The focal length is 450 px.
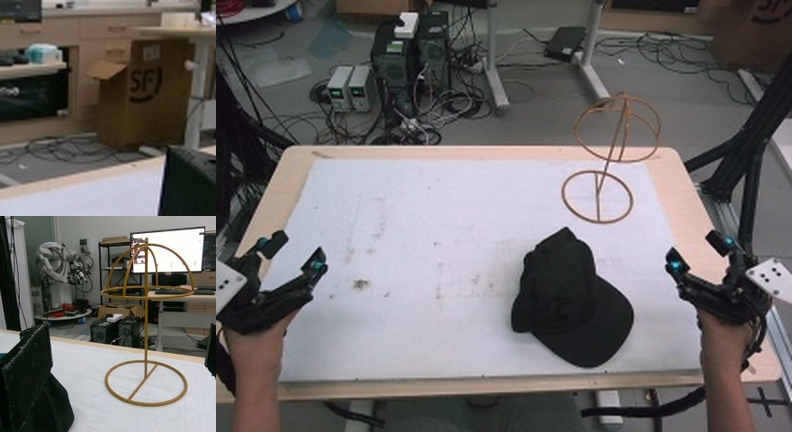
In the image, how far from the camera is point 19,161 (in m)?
2.56

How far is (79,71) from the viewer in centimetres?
309.4

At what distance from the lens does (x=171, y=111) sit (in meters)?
3.00

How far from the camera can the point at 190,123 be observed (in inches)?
97.71

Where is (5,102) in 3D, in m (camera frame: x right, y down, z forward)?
(-0.647, -0.039, 2.845)

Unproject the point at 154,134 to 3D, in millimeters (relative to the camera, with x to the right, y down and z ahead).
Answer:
(269, 166, 2974)

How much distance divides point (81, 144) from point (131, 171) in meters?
2.36

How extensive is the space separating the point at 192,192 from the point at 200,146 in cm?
265.3

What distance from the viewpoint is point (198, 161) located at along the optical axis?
0.10 meters

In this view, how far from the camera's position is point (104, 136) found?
3017mm

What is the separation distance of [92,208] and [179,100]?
8.322 feet

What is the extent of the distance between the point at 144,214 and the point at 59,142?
2514 mm

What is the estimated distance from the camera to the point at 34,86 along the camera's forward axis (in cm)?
295.5

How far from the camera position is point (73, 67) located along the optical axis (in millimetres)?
3068

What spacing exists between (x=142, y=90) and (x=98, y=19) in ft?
1.93

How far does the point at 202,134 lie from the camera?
2719 mm

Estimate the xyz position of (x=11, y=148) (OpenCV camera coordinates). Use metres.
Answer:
(-0.596, 0.250, 2.790)
